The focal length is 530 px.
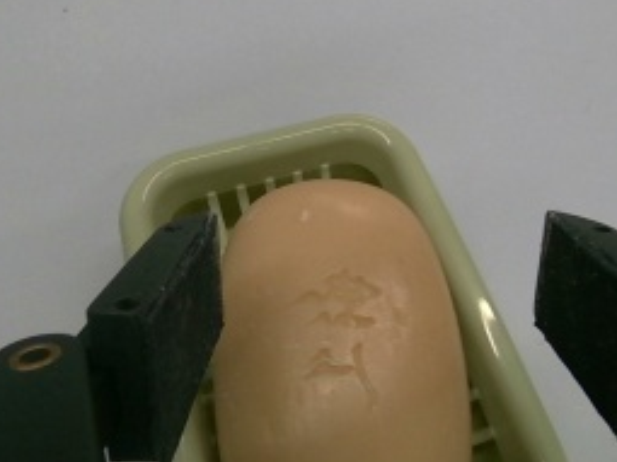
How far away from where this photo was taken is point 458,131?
0.20m

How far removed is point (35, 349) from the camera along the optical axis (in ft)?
0.22

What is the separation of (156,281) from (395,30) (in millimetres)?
179

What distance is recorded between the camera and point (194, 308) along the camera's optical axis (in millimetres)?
82

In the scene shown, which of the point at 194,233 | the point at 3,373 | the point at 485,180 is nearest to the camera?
the point at 3,373

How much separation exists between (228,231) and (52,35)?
12.0cm

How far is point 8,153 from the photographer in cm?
18.5

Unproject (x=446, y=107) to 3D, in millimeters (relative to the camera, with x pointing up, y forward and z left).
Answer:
(48, 200, -53)

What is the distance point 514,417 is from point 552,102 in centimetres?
13.3

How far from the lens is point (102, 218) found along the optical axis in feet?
0.57

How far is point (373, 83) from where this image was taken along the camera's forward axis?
0.20m

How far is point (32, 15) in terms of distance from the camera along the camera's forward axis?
21.3cm

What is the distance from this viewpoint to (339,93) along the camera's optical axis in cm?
20.1

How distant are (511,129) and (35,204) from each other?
0.17 metres

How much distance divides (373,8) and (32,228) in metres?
0.16

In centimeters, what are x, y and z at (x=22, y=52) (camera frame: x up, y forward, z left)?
(7.0, 20.4, 11.1)

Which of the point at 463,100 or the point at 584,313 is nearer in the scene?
the point at 584,313

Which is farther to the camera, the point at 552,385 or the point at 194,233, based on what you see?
the point at 552,385

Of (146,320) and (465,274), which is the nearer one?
(146,320)

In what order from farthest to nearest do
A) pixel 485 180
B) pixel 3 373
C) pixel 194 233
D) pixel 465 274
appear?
pixel 485 180 > pixel 465 274 > pixel 194 233 > pixel 3 373

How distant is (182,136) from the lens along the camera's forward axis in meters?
0.19

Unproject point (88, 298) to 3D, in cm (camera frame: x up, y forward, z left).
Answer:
(-2.1, 16.3, 6.7)

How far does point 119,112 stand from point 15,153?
38mm
